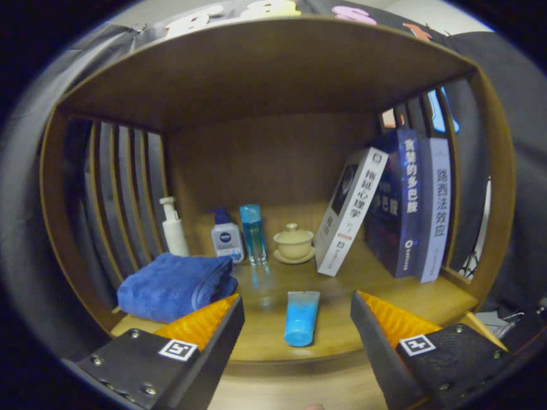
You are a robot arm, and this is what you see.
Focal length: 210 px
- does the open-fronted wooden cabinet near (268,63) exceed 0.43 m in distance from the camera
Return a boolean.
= false
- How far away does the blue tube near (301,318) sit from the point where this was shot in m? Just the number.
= 0.194
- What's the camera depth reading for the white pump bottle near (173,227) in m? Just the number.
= 0.390
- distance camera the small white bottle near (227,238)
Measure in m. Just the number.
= 0.420
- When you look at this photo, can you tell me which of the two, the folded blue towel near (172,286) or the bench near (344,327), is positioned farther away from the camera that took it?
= folded blue towel
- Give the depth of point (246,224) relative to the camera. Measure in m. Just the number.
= 0.392
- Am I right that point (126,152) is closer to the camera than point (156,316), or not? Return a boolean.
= false
